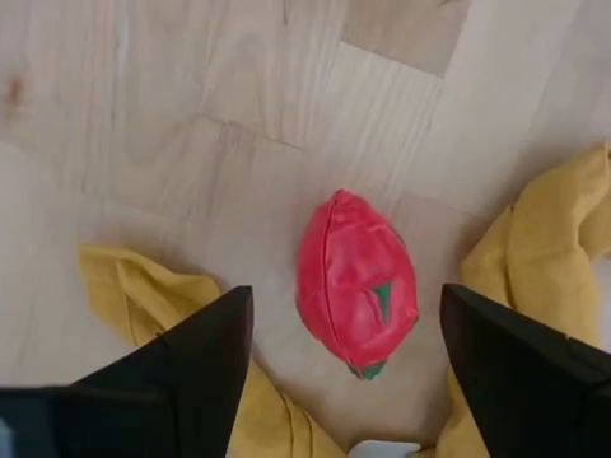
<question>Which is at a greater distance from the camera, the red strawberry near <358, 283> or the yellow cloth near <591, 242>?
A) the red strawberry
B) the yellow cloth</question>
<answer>B</answer>
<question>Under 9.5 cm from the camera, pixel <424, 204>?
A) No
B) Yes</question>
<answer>A</answer>
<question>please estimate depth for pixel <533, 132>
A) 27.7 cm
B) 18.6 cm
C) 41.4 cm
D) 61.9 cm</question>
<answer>B</answer>
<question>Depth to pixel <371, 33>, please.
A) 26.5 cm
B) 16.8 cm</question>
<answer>B</answer>
